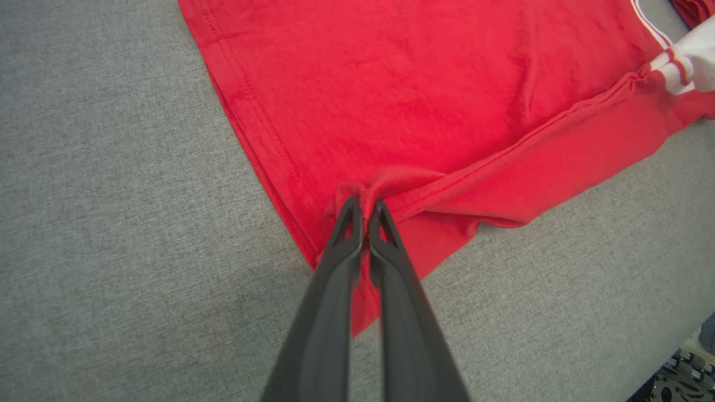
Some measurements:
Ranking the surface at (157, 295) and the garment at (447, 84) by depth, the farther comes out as the garment at (447, 84).
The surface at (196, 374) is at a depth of 12 cm.
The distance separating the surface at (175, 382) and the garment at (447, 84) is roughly 22 cm.
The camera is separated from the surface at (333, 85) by 17 cm.
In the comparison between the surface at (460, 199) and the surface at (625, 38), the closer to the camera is the surface at (460, 199).
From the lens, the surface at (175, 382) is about 12 cm away.
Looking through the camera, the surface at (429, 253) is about 16 cm away.
